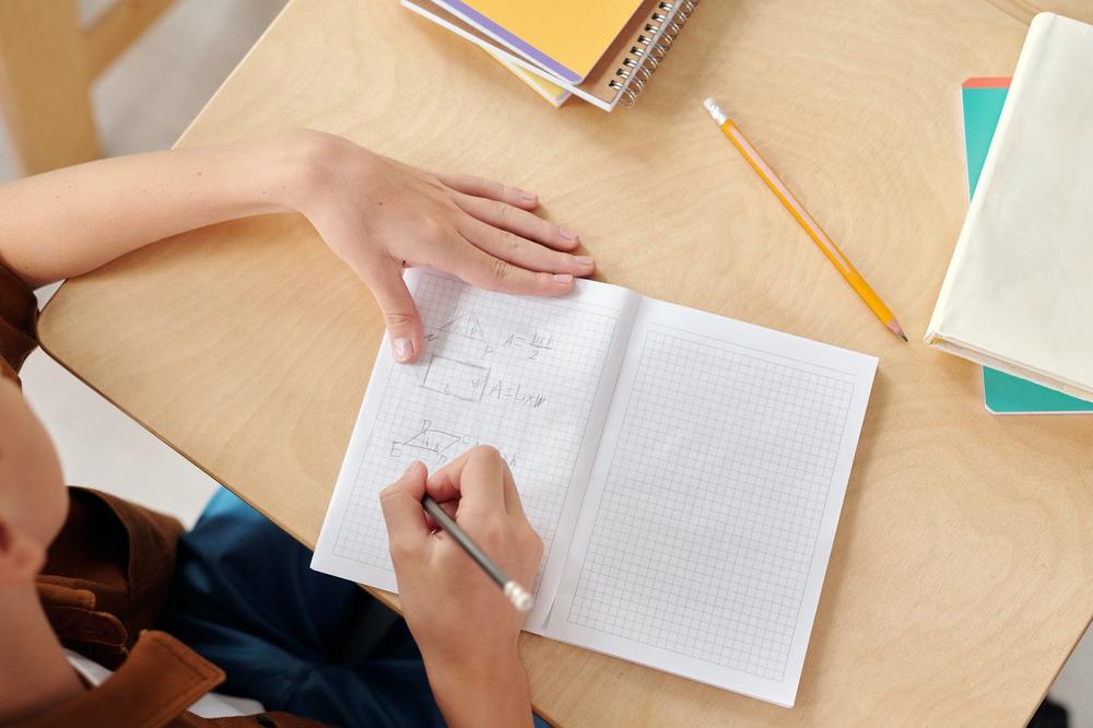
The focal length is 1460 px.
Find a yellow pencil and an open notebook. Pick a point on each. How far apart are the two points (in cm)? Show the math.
Yellow pencil: pixel (806, 219), depth: about 89.4 cm
Open notebook: pixel (626, 466), depth: about 86.0 cm
Offset in the image plane: about 18.6 cm
Depth offset = 89.4 - 86.0 = 3.4 cm
Total distance = sqrt(offset in the image plane^2 + depth offset^2) = sqrt(18.6^2 + 3.4^2) = 18.9 cm
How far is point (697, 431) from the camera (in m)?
0.866
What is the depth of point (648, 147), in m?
0.916
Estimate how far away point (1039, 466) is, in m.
0.862
